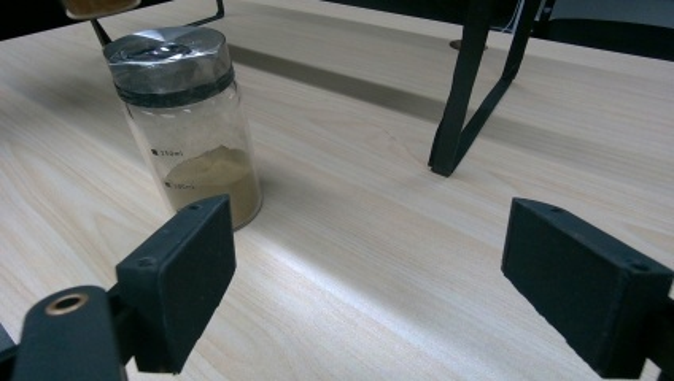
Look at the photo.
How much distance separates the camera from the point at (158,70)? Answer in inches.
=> 5.7 inches.
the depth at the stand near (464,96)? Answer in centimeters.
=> 20.1 centimeters.
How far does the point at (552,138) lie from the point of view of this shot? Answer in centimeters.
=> 27.7 centimeters.
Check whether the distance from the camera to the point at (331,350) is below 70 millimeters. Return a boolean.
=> False
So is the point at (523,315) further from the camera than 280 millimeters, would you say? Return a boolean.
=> False
